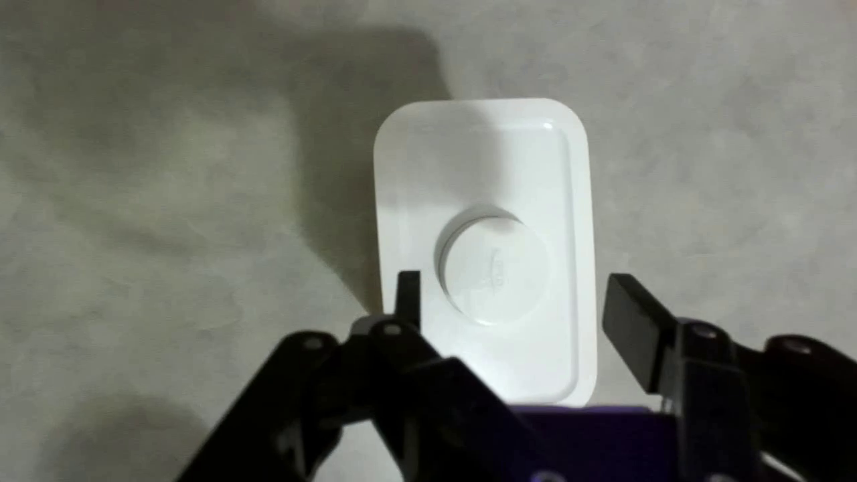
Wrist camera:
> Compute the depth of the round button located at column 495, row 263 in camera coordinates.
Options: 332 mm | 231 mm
231 mm
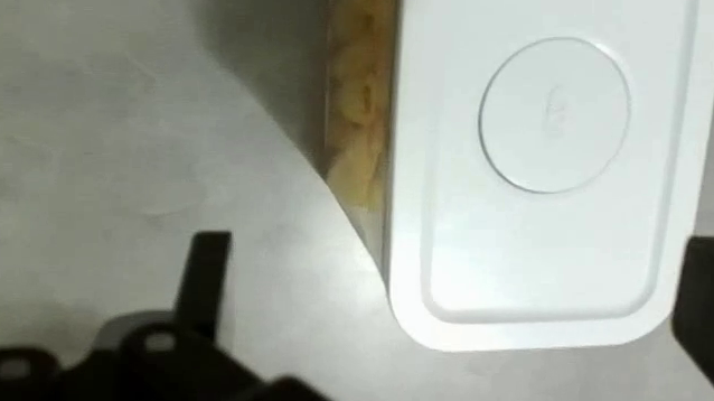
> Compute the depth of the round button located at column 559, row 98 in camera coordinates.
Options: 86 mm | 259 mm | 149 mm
259 mm
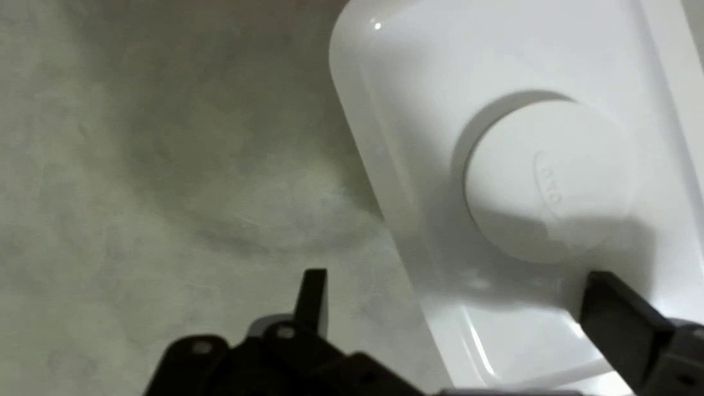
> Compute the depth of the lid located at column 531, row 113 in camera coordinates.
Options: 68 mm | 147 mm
147 mm
